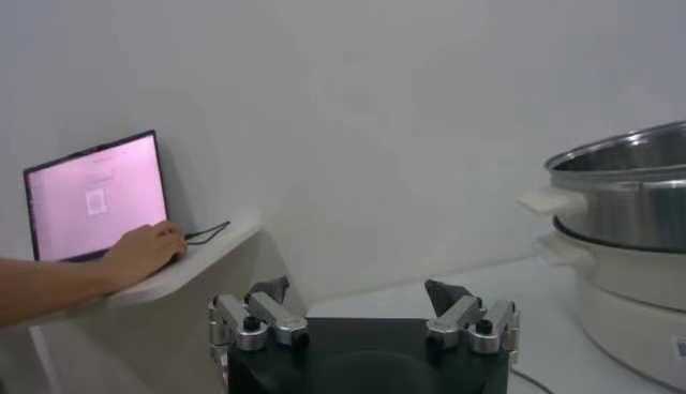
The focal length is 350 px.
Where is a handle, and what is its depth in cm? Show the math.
Position in the image: (549, 201)
Edge pixels: (518, 201), (585, 201)
Span in the image = 585 - 518 = 67 px
Real span ≈ 6.9 cm
Distance = focal length × real span / span in the image = 350 × 6.9 / 67 = 36.0 cm
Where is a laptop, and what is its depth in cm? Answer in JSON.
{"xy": [97, 196], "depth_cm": 76.4}
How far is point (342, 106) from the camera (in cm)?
70.0
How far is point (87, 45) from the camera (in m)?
0.76
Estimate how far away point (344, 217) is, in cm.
74.1
